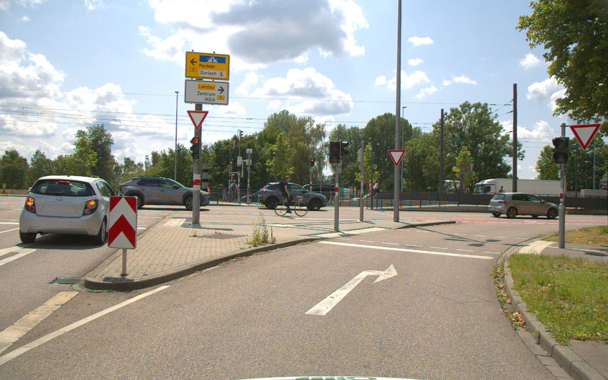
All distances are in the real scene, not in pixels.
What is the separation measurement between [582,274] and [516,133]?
1202 inches

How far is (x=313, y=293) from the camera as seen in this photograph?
300 inches

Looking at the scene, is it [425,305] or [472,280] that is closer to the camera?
[425,305]

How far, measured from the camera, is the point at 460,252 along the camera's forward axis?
44.6ft

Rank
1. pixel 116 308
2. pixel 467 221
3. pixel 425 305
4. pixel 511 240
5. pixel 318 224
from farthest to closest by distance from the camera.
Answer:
pixel 467 221, pixel 318 224, pixel 511 240, pixel 425 305, pixel 116 308

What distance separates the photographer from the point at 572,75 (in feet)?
61.4

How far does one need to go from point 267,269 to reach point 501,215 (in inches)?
923

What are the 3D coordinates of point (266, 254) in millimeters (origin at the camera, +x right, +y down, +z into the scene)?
(-969, 1460, 11642)

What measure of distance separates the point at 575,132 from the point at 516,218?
1572cm

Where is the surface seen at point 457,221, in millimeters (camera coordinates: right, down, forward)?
(7436, 1662, 25661)

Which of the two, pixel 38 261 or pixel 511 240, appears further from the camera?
pixel 511 240

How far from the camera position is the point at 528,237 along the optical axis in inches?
728

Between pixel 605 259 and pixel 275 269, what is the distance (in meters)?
8.41

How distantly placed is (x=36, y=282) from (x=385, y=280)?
5.56m

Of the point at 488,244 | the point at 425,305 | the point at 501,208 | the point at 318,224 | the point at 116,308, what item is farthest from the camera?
the point at 501,208

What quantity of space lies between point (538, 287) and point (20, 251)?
383 inches

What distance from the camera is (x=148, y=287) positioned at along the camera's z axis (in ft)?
24.9

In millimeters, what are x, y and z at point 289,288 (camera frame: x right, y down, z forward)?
(-294, 1493, 7888)

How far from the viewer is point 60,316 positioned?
580 cm

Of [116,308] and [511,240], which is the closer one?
[116,308]

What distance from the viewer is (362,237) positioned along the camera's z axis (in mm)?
16310

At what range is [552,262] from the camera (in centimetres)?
1060

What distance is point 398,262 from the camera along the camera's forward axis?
36.8ft
